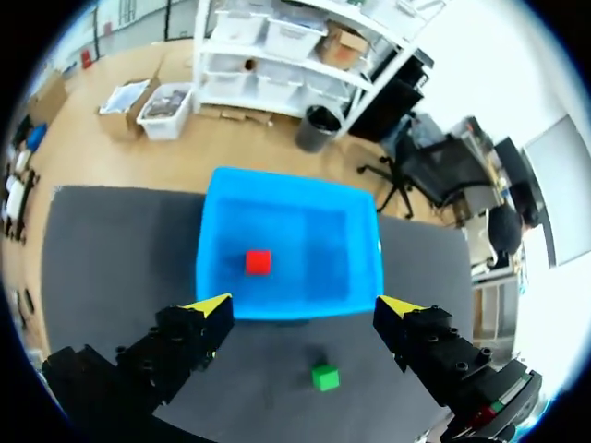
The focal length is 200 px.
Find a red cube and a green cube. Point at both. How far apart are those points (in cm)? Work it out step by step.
Red cube: at (258, 262), depth ≈ 23.4 cm
Green cube: at (324, 377), depth ≈ 21.5 cm
Difference across the image ≈ 19.2 cm
Depth difference = 23.4 - 21.5 = 1.9 cm
Total distance = √(difference across the image² + depth difference²) = √(19.2² + 1.9²) = 19.3 cm
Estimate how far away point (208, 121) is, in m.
1.117
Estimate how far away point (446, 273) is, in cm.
41.4
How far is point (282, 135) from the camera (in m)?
1.284
